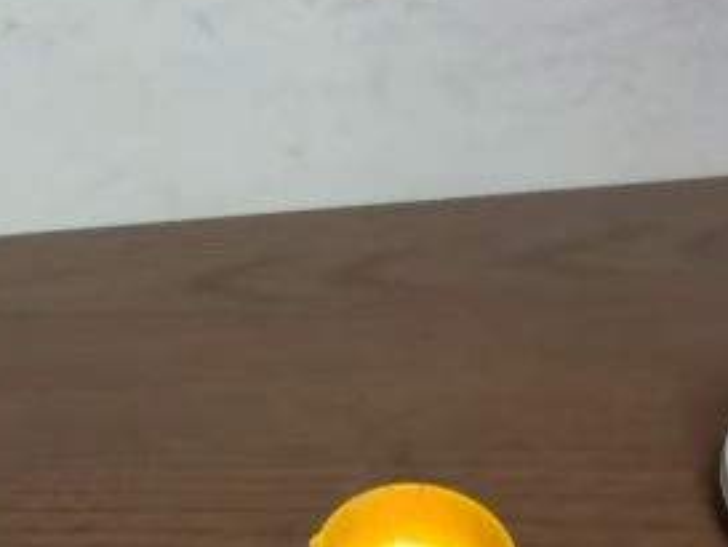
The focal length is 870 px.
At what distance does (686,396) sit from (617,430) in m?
0.044

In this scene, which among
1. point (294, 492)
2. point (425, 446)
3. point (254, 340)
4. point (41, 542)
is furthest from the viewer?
point (254, 340)

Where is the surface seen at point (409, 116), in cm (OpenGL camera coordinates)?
(2.6, 10.3, -60.4)

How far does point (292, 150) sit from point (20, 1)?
0.202 m

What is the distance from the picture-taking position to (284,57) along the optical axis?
1.889 ft

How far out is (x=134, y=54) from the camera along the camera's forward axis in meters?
0.561

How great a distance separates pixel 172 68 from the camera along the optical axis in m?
0.567

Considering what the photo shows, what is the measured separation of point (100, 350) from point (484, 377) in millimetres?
200

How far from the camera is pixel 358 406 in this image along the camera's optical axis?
410mm

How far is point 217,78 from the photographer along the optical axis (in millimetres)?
575

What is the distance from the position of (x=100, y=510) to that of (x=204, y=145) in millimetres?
312

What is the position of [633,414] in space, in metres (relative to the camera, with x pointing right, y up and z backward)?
(0.115, -0.063, -0.406)

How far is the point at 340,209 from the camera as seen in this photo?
0.623 m

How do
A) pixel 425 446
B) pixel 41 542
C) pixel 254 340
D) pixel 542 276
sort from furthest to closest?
pixel 542 276, pixel 254 340, pixel 425 446, pixel 41 542

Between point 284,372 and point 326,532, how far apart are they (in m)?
0.155

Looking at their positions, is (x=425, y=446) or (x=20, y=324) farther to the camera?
(x=20, y=324)

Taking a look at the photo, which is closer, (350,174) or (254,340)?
(254,340)

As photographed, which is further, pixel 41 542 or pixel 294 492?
pixel 294 492

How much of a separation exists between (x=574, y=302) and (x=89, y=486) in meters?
0.280

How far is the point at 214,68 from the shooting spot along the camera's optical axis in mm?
571

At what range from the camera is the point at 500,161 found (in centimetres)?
62.7

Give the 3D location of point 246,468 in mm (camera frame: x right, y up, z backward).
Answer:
(-51, -84, -368)

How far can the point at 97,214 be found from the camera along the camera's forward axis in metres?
0.604
